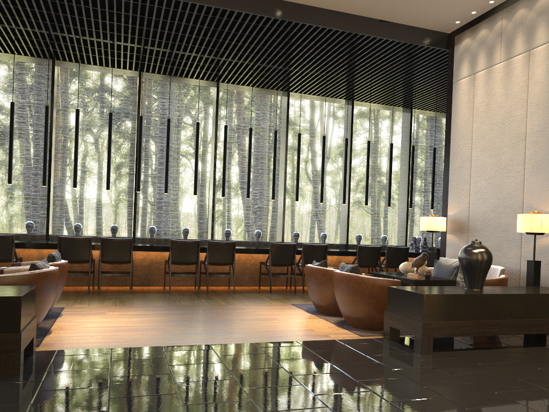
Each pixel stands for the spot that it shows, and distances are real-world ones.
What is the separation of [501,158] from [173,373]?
516 centimetres

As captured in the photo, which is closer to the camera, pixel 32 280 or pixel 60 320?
pixel 32 280

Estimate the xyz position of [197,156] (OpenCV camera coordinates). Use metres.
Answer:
(-1.33, -0.85, 8.28)

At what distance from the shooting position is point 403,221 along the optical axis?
35.9 ft

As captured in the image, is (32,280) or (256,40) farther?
(256,40)

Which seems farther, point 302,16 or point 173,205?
point 173,205

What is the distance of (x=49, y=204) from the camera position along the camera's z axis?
28.2 feet

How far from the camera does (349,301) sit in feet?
16.4

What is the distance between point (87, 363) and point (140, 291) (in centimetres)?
403

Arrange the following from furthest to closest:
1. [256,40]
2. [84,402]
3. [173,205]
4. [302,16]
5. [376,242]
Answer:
[376,242] > [173,205] > [256,40] > [302,16] > [84,402]

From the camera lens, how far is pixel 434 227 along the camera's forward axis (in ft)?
23.0

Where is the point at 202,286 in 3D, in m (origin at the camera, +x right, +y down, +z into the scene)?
(-1.25, 1.40, 8.18)

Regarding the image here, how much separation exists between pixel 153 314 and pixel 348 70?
5727mm

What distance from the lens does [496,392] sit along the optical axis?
3.07m

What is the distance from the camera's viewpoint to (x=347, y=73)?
28.9ft

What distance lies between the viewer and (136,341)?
162 inches

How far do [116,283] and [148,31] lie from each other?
163 inches

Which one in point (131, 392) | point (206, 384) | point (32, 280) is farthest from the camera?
point (32, 280)

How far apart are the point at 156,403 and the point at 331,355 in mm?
1676

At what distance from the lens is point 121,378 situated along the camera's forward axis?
3061 mm

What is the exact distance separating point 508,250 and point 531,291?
5.14ft

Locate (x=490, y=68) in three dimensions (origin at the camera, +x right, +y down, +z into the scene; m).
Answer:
(2.98, -1.89, 6.68)

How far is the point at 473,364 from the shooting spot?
12.3 feet
